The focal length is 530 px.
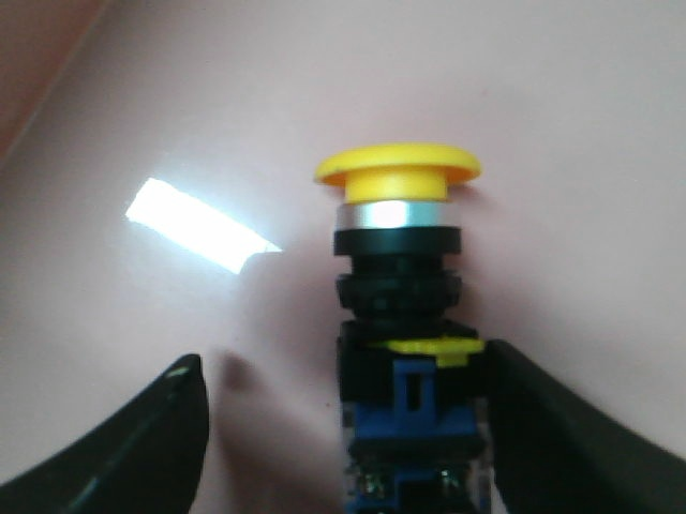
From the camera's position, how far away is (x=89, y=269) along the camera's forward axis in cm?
13.9

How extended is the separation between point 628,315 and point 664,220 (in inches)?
1.17

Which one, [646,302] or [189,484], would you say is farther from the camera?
[646,302]

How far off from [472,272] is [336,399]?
51 mm

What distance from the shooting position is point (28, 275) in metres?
0.138

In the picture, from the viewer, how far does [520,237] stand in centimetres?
15.0

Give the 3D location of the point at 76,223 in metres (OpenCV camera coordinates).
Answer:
(-0.069, -0.006, 0.140)

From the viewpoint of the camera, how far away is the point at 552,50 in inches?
6.12

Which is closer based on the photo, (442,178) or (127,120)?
(442,178)

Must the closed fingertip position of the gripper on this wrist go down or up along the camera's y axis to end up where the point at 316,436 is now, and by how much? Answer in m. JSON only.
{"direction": "down", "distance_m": 0.019}

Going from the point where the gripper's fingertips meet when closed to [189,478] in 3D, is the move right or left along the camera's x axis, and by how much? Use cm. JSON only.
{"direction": "left", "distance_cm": 3.1}

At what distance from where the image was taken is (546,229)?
151mm

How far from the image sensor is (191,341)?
0.140 meters

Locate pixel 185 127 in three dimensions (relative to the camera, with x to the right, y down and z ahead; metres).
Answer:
(-0.042, -0.032, 0.144)

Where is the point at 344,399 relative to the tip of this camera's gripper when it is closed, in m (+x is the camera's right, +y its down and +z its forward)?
(-0.002, 0.000, -0.009)

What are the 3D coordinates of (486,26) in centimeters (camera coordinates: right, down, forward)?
(4.3, -6.3, 15.4)

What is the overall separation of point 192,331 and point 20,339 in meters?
0.043

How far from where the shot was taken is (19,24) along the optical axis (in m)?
0.121

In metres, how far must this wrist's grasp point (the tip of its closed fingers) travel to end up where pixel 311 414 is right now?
0.029

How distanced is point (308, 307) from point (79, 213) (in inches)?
2.56

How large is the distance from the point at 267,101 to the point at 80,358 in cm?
8.4

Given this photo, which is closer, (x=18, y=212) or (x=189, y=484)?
(x=189, y=484)

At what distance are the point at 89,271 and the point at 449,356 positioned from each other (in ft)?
0.312

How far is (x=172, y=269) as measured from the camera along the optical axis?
0.462 feet

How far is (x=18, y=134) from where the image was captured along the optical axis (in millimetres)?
139
